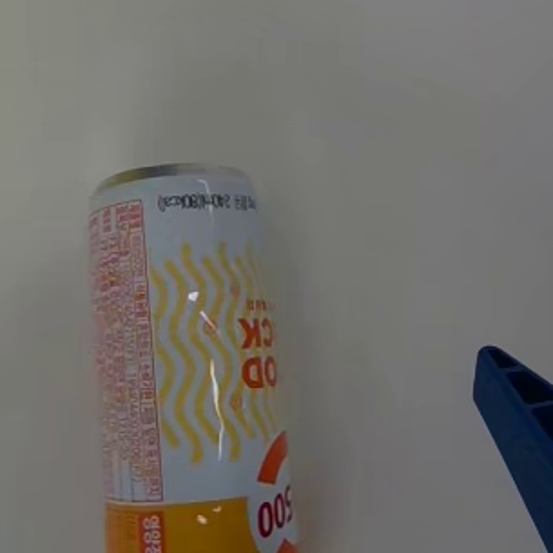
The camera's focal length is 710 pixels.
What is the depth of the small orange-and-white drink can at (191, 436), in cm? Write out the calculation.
True span ≈ 4.9 cm
Edges: (103, 441), (284, 431)
Span in pixels = √((284 − 103)² + (441 − 431)²) = 181 px
Distance = focal length × true span / span in pixels = 710 × 4.9 / 181 = 19.2 cm
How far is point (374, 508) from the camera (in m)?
0.210
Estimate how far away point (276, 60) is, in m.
0.254
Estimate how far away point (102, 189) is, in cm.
20.8
